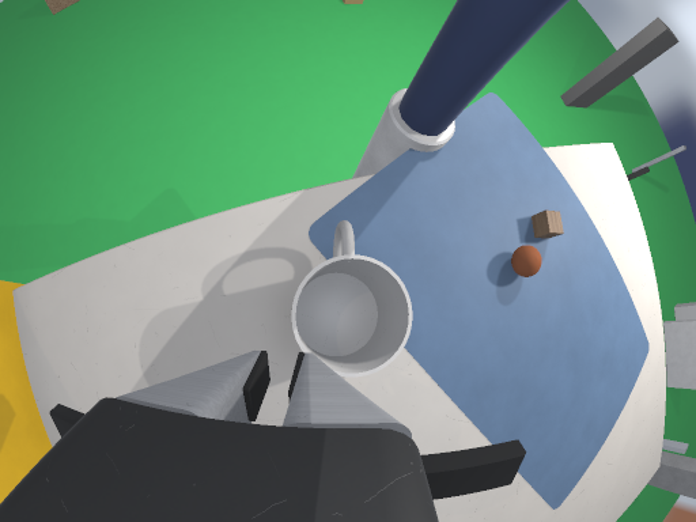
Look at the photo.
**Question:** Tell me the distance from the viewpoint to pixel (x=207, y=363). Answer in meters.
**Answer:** 0.277m

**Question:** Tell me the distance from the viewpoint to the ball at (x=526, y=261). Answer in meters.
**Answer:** 0.323m

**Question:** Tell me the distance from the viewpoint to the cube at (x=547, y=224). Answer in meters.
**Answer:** 0.346m

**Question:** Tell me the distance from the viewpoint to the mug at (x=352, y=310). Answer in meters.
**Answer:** 0.308m

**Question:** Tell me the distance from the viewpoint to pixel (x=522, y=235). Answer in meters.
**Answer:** 0.368m

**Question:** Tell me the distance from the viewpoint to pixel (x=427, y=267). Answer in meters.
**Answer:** 0.334m

